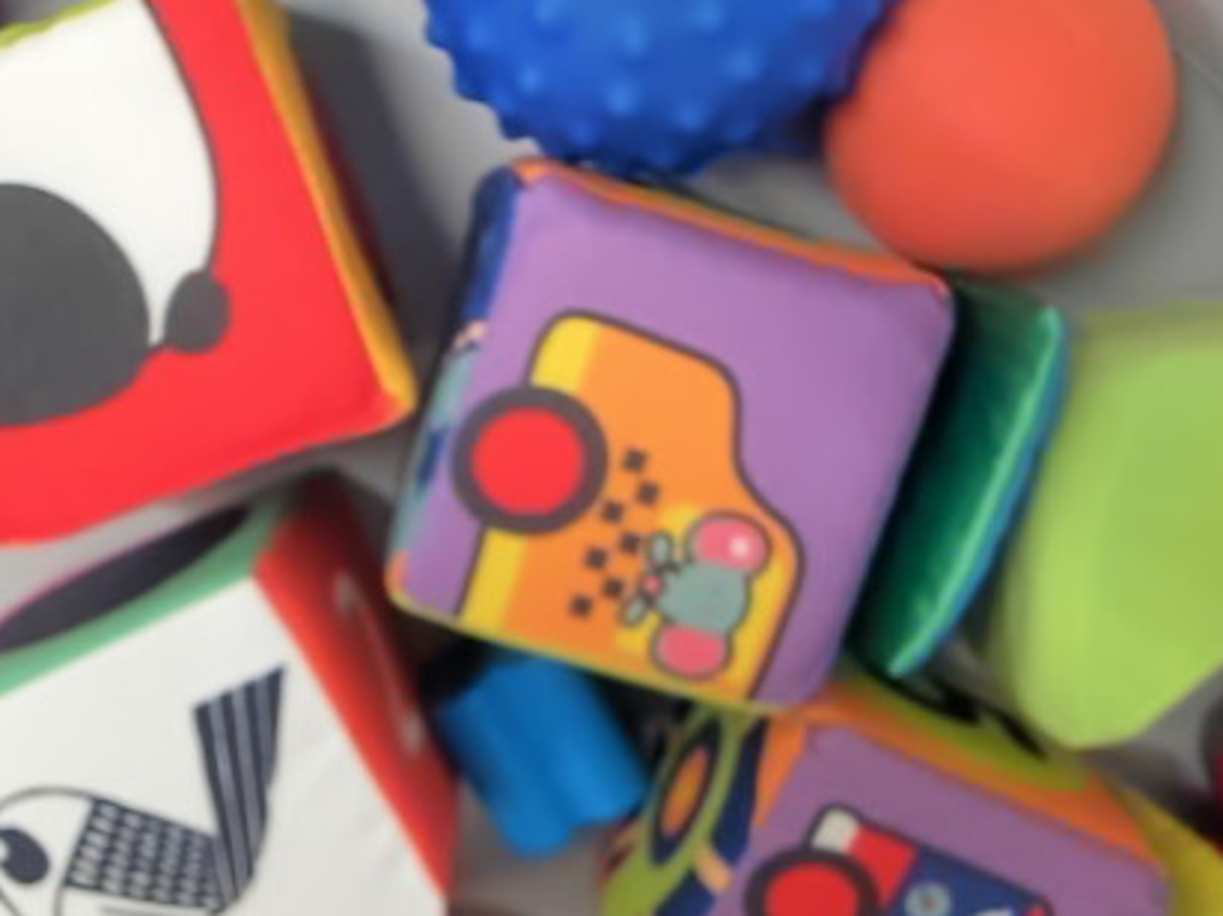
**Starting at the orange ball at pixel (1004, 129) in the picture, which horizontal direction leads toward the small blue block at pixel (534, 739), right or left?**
left

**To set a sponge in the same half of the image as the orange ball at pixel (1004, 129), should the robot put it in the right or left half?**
right

